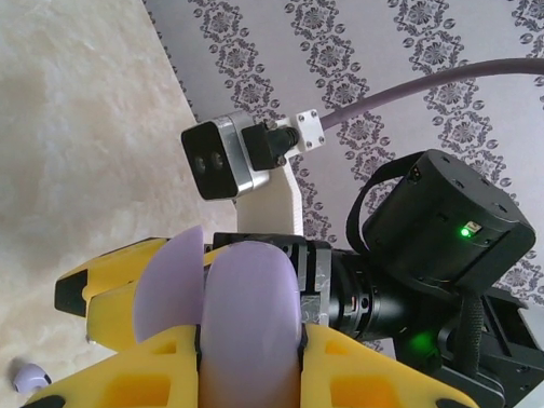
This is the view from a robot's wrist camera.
distant one of the case near (250, 334), pixel (69, 39) = pixel (69, 39)
camera depth of pixel (43, 279) = 28.4 centimetres
nearer item, pixel (459, 164) vs pixel (307, 56) = pixel (459, 164)
distance the case near (250, 334) to pixel (354, 167) = 61.2 centimetres
measured distance pixel (459, 164) to pixel (69, 39) = 36.8 centimetres
dist pixel (307, 56) to pixel (43, 279) = 49.5 centimetres
direct distance pixel (339, 282)–pixel (452, 9) = 51.4 centimetres
lens-to-pixel (354, 167) distance = 66.9 centimetres
